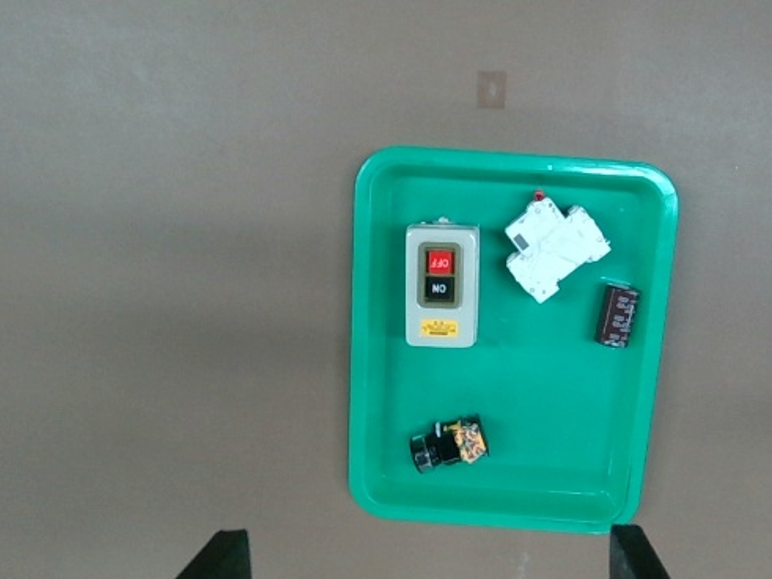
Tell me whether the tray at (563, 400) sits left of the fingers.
no
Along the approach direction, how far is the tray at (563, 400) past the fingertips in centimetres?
37.9 centimetres
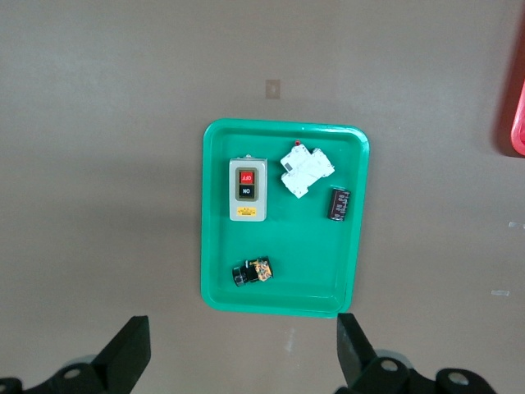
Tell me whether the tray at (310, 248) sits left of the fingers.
no
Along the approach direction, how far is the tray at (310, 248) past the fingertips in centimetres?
38.5 centimetres
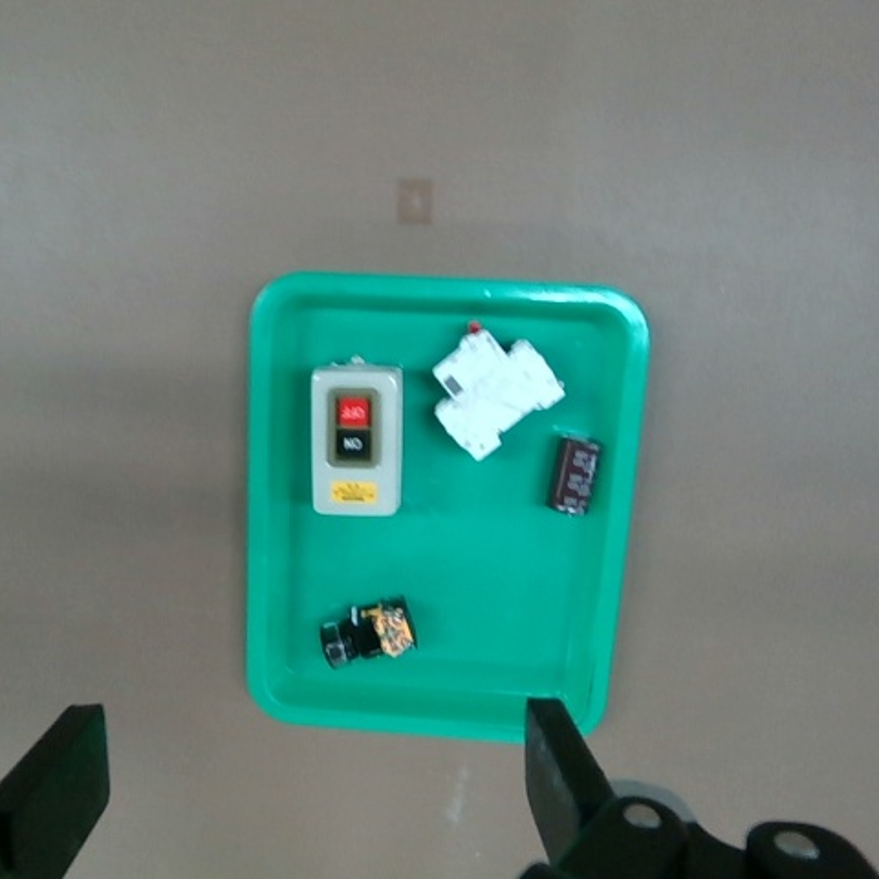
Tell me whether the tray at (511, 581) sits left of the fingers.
no
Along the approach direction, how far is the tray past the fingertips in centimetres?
34.7 centimetres
